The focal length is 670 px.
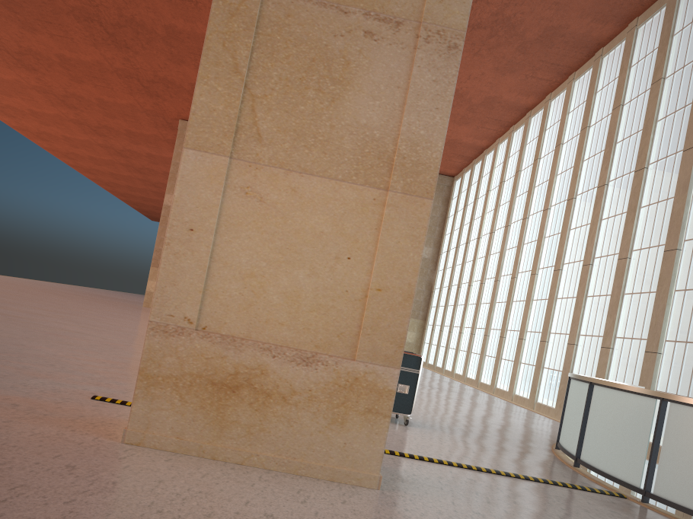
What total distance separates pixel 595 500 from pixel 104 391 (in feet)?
26.0

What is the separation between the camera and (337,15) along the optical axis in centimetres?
830

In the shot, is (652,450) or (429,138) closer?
(429,138)

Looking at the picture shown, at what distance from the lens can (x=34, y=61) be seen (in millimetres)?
53320

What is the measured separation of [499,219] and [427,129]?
38201 mm

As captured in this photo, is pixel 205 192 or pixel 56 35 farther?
pixel 56 35

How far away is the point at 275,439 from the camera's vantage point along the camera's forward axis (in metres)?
7.79

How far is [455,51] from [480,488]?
5.71 m

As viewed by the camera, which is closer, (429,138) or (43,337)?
(429,138)

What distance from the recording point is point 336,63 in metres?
8.25

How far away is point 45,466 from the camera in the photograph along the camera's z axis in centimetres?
614

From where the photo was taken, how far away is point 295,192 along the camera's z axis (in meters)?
8.09

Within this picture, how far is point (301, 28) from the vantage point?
825 cm

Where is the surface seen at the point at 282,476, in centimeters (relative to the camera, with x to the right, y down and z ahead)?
(-73, 249, 753)

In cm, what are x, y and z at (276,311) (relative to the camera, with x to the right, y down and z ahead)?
(-83, 62, 795)

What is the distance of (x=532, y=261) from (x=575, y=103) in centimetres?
843

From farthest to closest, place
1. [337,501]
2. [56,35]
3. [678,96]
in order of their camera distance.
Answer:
[56,35], [678,96], [337,501]

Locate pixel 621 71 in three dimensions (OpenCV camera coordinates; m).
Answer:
(12.06, -8.18, 30.51)

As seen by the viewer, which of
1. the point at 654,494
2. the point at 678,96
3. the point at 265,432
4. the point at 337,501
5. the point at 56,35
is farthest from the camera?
the point at 56,35

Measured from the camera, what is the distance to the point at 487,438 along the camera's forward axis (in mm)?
14614

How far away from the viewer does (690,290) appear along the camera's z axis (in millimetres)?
21438

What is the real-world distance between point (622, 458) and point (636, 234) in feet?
54.8

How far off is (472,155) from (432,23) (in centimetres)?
4841
